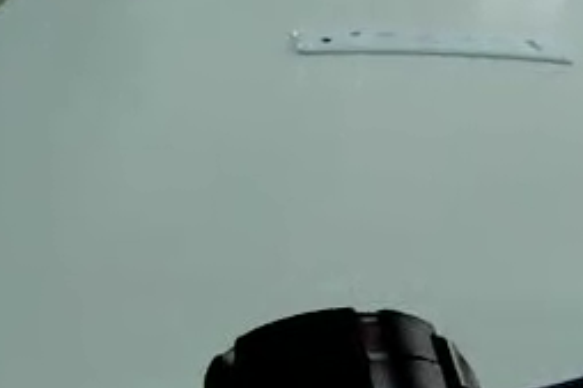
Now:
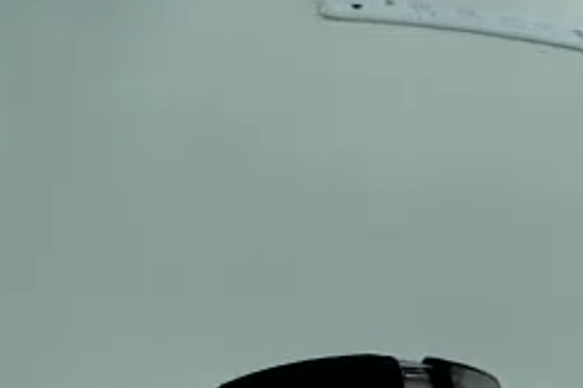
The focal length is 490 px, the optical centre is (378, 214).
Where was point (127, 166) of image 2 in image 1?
[141, 198]
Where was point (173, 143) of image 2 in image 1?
[179, 176]
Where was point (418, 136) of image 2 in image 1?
[389, 153]
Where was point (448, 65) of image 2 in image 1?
[414, 86]
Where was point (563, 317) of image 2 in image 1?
[520, 296]
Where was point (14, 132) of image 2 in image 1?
[35, 174]
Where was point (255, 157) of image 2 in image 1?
[251, 182]
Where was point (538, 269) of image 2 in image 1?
[497, 258]
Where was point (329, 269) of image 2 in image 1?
[319, 271]
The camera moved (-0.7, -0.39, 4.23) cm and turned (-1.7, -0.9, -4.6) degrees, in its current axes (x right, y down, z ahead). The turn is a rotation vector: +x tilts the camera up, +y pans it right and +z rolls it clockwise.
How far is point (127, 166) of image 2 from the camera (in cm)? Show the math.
Same point in image 1: (141, 198)
Lens distortion: too large to triangulate
Depth: about 22.0 cm
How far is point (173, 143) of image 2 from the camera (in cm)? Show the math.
Same point in image 1: (179, 176)
Lens distortion: too large to triangulate
Depth: about 23.5 cm
